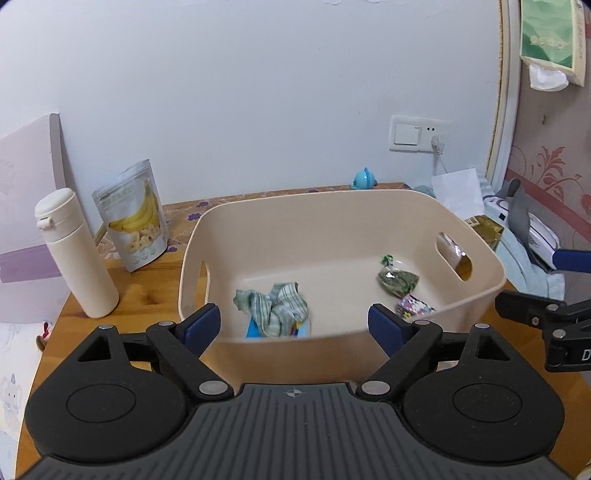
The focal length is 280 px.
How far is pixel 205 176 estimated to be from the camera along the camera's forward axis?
57.9 centimetres

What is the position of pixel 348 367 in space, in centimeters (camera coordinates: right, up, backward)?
(4.2, -9.8, -19.6)

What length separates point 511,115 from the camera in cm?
56.0

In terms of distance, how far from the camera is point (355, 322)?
310mm

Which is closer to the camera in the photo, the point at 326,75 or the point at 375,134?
the point at 326,75

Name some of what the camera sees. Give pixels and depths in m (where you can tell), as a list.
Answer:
- blue packet [253,328]: 0.270 m
- beige bin [484,291]
- banana chips pouch [135,218]: 0.379 m
- cream bottle [75,254]: 0.255 m
- green snack bag [397,282]: 0.323 m
- small cartoon box [410,306]: 0.296 m

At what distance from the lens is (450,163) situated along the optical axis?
67.7 cm

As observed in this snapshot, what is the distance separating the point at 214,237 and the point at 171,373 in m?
0.26

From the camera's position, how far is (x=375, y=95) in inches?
21.35

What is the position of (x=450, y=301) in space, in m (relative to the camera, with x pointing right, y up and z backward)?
(0.191, -0.073, -0.295)

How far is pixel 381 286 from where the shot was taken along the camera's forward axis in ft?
1.16

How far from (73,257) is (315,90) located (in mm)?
530

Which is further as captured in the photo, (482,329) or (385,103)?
(385,103)

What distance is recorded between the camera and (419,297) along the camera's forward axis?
0.33 meters

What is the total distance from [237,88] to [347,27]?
0.888 feet

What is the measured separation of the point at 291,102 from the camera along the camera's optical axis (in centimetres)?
52.5

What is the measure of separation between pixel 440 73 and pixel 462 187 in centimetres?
37.2

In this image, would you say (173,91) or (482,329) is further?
(173,91)
